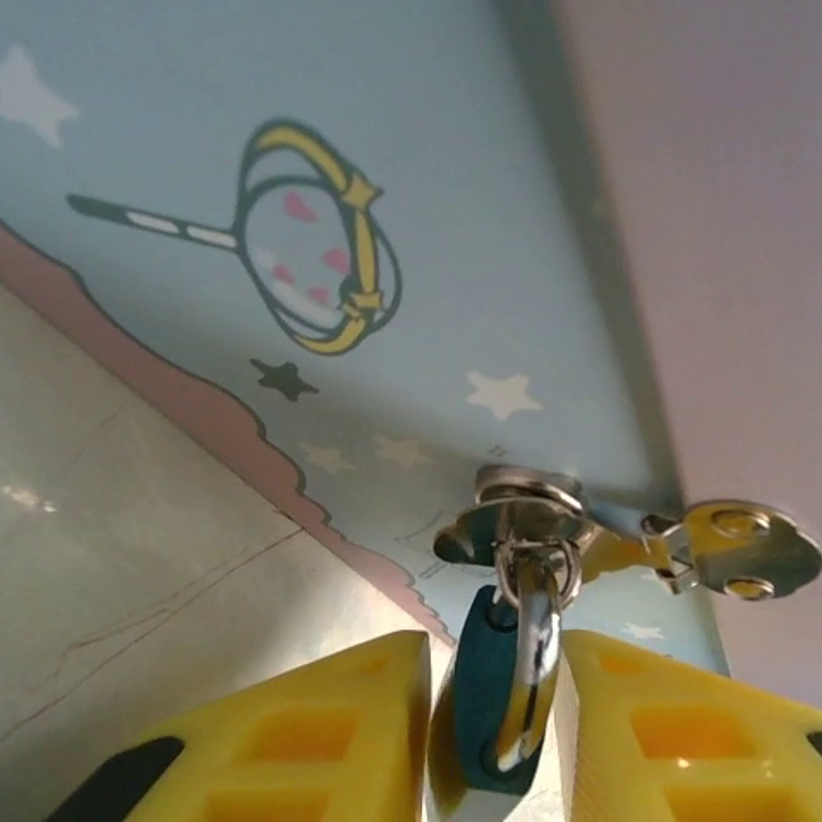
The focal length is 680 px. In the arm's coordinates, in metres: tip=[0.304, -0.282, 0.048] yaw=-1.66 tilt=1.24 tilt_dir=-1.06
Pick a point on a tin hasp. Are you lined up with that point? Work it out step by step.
Tin hasp: pixel (524, 513)
Where the gripper would land, going straight down: (310, 647)
Gap right in the picture ≈ -0.023 m, after correcting for the viewing angle (in raw pixels, the point is right of the landing spot)
Gap up in the picture ≈ 0.022 m
Picture right, in the arm's axes = (cos(yaw), sin(yaw)) = (cos(-1.66), sin(-1.66)) = (-0.089, -0.996)
Picture up, in the arm's axes = (-sin(yaw), cos(yaw)) = (0.996, -0.089)
Move = gap right · picture right + gap up · picture up = -0.023 · (-0.089, -0.996) + 0.022 · (0.996, -0.089) = (0.024, 0.021) m
New position = tip + move = (0.304, -0.282) + (0.024, 0.021) = (0.328, -0.261) m
Length of the move = √(0.024² + 0.021²) = 0.032 m
Lined up (within 0.02 m)? 0.032 ≥ 0.02, so no
